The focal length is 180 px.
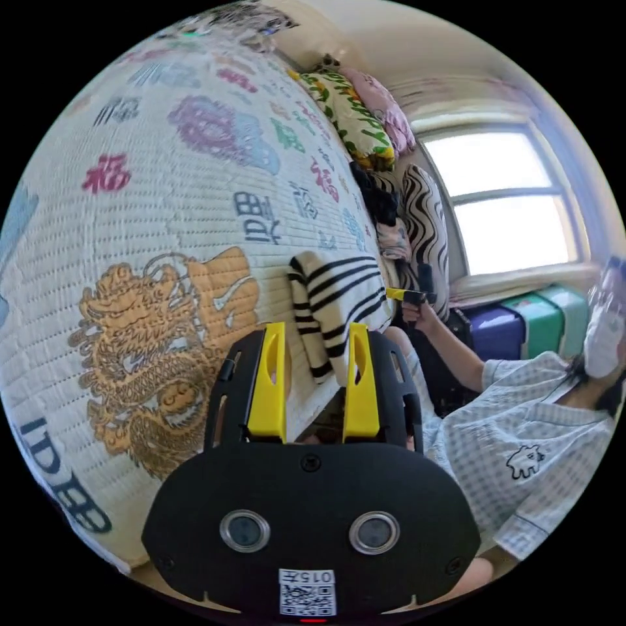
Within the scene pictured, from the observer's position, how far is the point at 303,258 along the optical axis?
227mm

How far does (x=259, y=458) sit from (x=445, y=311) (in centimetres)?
114.4

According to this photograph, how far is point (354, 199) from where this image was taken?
60.6 cm

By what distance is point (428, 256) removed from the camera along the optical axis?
844 mm

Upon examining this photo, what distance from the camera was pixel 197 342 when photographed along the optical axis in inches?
5.47

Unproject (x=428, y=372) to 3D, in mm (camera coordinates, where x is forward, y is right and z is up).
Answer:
(943, 666, -308)

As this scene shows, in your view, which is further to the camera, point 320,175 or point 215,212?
point 320,175

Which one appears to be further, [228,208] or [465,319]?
[465,319]

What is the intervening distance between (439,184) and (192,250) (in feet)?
6.291

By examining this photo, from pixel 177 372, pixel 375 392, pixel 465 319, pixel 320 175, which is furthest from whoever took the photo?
pixel 465 319

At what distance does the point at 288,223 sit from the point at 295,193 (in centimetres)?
8.7

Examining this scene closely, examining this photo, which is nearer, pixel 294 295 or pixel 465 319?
pixel 294 295

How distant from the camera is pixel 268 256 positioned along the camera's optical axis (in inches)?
8.60

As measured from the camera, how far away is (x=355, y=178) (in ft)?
2.419

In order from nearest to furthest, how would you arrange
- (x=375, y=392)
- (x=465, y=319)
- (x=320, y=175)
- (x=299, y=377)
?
1. (x=375, y=392)
2. (x=299, y=377)
3. (x=320, y=175)
4. (x=465, y=319)

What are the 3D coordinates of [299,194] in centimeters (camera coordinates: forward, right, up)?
(29.6, -3.0, 23.4)

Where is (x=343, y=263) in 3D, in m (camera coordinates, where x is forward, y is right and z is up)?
(0.245, 0.038, 0.078)

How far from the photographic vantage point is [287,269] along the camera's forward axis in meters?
0.246

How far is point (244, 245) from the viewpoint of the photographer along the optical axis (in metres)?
0.189

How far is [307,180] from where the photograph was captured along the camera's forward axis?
0.331 metres

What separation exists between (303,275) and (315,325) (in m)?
0.067

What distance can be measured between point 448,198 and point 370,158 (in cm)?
81.2

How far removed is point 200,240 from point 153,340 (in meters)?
0.103
